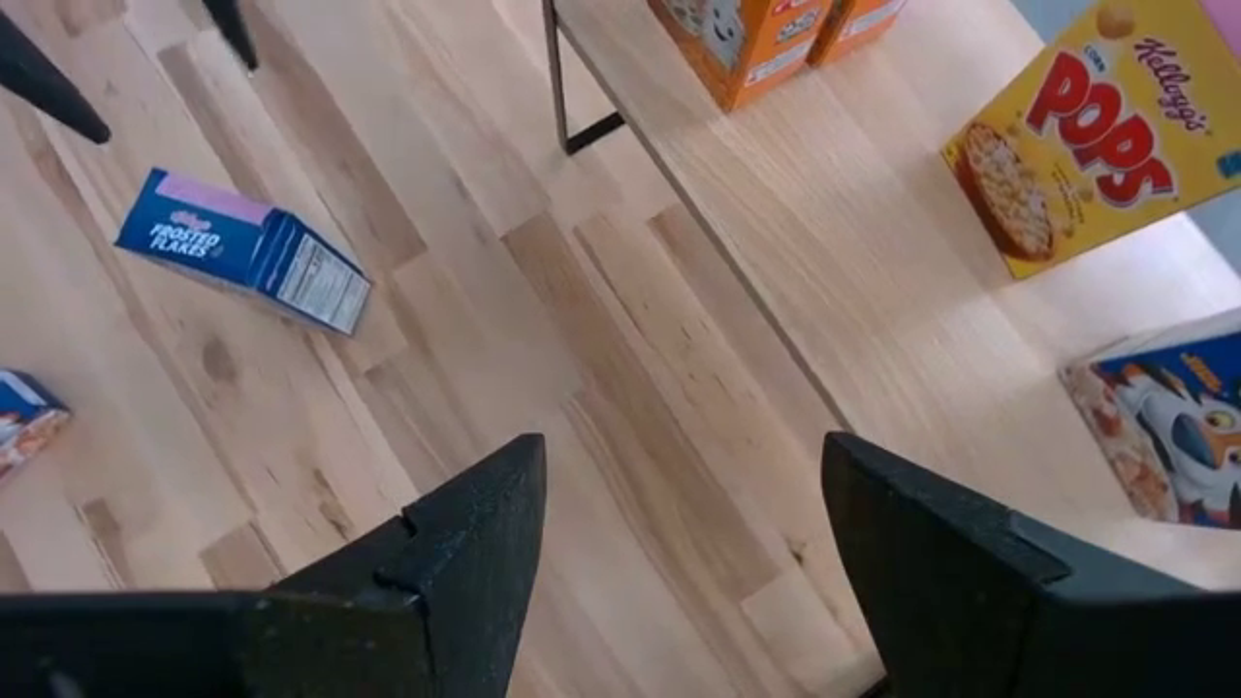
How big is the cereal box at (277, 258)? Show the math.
True size ≈ 13.1 cm
Edge pixels: (137, 204), (367, 293)
Apparent size = √((367 − 137)² + (293 − 204)²) = 247 px
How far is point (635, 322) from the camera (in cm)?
42.6
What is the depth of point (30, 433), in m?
0.376
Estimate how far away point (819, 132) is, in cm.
29.5
